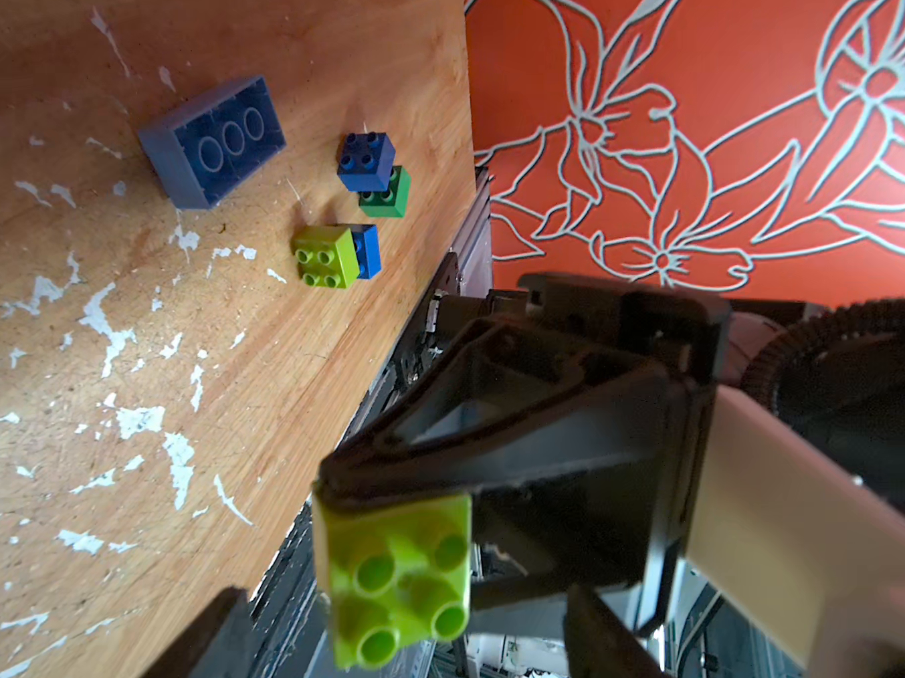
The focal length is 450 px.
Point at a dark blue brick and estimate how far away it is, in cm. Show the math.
Position in the image: (367, 162)
Edge pixels: (338, 162), (394, 162)
Size in pixels = 394 - 338 = 56 px
Real size ≈ 3.9 cm
Distance = focal length * real size / size in pixels = 450 * 3.9 / 56 = 31.3 cm
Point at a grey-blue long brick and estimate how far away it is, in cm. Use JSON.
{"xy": [209, 139], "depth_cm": 18.9}
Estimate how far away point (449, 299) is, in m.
0.543
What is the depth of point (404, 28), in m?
0.386
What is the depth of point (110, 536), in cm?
19.0
